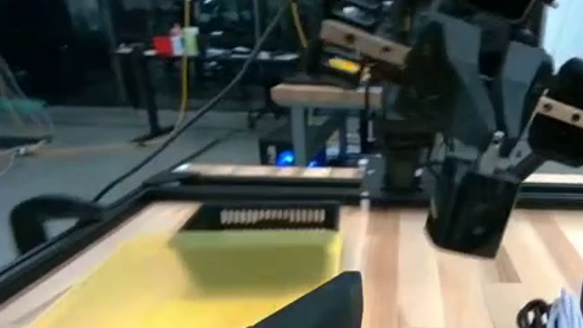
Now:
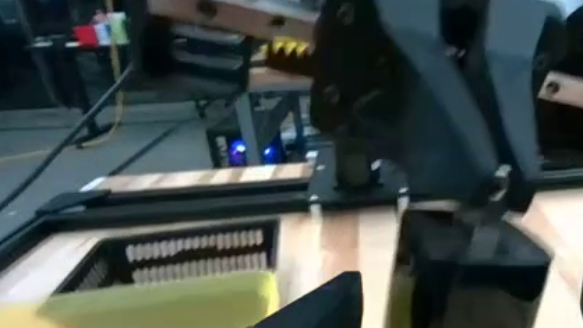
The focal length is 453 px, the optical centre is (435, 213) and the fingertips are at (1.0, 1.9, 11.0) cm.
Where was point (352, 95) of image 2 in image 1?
[423, 94]
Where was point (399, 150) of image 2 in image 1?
[449, 125]
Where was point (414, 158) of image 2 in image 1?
[454, 128]
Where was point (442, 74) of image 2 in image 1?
[477, 88]
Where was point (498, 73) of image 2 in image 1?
[506, 90]
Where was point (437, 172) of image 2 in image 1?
[464, 132]
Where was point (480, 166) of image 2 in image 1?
[488, 129]
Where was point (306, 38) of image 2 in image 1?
[399, 60]
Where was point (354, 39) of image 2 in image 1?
[429, 63]
